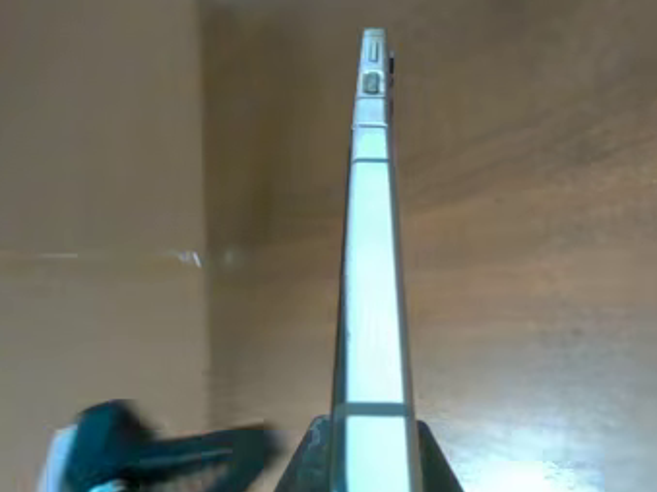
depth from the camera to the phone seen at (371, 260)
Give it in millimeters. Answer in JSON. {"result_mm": 94}
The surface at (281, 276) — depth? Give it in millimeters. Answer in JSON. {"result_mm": 728}
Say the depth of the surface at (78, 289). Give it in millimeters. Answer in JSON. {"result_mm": 856}
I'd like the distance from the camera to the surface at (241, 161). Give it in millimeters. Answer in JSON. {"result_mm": 834}
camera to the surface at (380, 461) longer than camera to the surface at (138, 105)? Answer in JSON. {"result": false}
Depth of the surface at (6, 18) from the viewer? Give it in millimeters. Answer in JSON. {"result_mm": 846}
